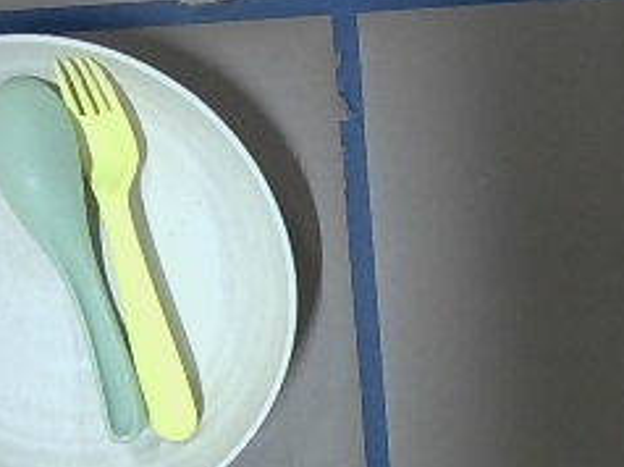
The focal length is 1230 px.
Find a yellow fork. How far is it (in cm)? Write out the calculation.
Position in the image: (87, 87)
Endpoints: (84, 59), (186, 439)
Size in the image = sqrt((186 - 84)^2 + (439 - 59)^2) = 393 px
Actual size: about 15.8 cm
Depth = focal length * actual size / size in the image = 1230 * 15.8 / 393 = 49.5 cm
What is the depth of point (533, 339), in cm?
50.5
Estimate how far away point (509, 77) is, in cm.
48.1
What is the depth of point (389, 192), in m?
0.494
